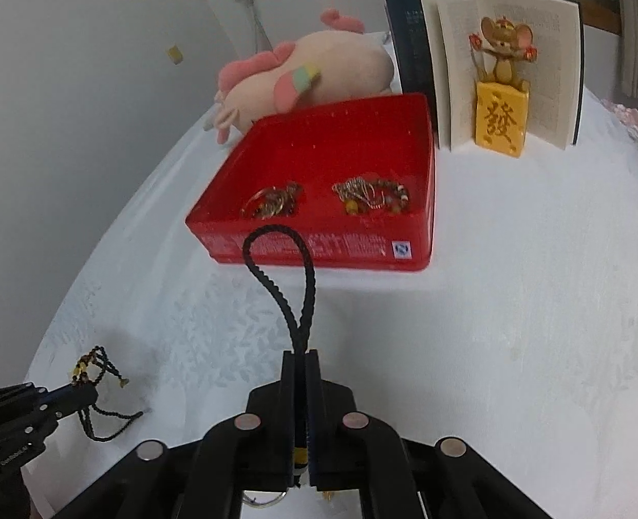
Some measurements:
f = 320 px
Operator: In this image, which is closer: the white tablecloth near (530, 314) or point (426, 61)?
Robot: the white tablecloth near (530, 314)
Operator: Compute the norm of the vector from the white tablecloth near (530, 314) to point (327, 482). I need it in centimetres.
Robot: 22 centimetres
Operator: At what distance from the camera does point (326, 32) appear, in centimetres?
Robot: 39 centimetres
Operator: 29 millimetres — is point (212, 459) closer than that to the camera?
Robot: no
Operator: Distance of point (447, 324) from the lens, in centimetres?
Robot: 23 centimetres
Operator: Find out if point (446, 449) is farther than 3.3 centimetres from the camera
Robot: yes
